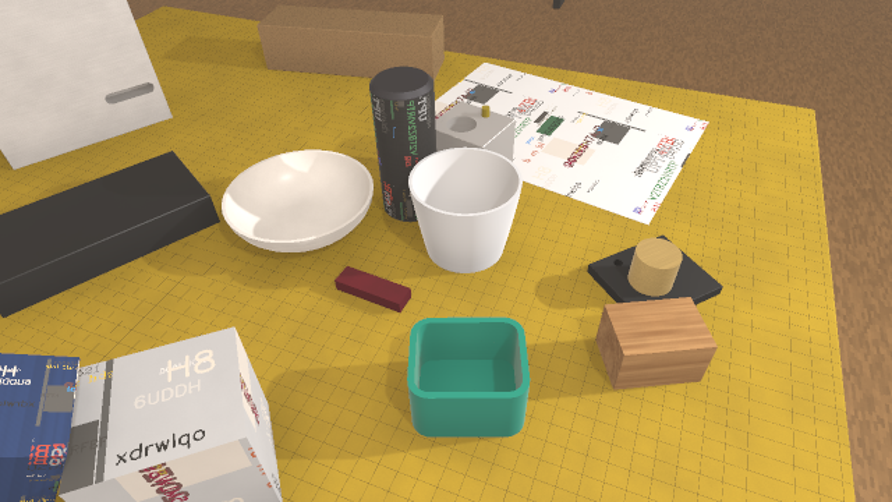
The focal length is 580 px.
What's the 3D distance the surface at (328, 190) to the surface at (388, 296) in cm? 16.1
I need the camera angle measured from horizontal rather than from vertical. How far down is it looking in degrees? 44
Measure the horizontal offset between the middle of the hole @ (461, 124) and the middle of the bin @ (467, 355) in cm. 24.2
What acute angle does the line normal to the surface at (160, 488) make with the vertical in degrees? 90
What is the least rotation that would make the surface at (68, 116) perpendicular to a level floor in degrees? 0
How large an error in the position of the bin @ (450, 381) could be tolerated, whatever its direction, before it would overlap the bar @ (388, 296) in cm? 5.1
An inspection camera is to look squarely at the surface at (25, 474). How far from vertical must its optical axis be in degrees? 90
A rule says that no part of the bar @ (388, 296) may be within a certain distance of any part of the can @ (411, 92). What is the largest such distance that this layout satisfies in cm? 7.7
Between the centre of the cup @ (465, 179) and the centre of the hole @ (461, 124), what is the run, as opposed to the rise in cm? 8.7
